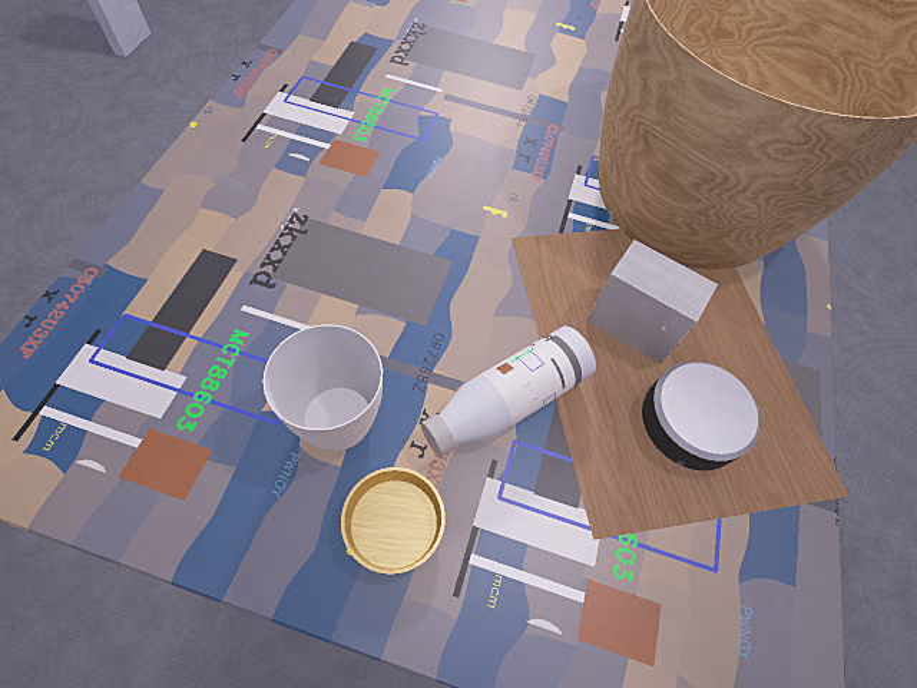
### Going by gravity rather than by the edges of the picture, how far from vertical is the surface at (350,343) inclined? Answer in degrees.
5°

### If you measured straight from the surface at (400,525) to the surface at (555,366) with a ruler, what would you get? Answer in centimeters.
16.7 centimetres

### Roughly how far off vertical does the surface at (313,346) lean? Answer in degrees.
6°

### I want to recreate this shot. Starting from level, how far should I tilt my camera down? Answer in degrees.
61°

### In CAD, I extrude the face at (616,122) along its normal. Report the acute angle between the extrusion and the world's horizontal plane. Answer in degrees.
7°

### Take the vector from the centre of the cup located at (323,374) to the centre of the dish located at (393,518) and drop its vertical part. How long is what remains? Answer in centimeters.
9.4 centimetres

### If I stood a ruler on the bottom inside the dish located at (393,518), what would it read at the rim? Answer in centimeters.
1.8 centimetres

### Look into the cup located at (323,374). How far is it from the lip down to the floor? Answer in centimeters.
7.9 centimetres

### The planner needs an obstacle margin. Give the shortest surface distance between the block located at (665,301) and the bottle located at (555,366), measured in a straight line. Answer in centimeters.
4.3 centimetres

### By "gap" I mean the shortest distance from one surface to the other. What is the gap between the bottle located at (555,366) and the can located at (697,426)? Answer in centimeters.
4.8 centimetres

